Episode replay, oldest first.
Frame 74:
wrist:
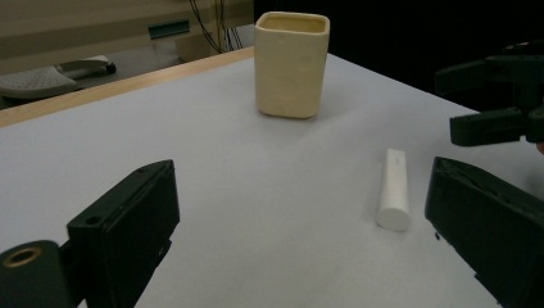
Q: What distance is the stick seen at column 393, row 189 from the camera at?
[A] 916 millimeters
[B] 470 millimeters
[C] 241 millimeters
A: C
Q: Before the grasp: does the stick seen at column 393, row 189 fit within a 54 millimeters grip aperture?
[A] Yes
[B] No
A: A
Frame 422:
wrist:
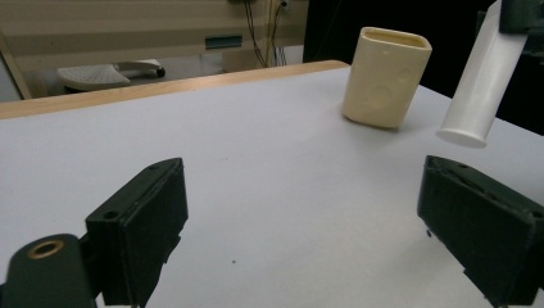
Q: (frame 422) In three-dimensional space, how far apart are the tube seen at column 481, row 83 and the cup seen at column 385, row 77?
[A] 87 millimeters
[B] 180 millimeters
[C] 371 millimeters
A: B
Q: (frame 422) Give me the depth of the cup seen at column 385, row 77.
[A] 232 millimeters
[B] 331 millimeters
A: B
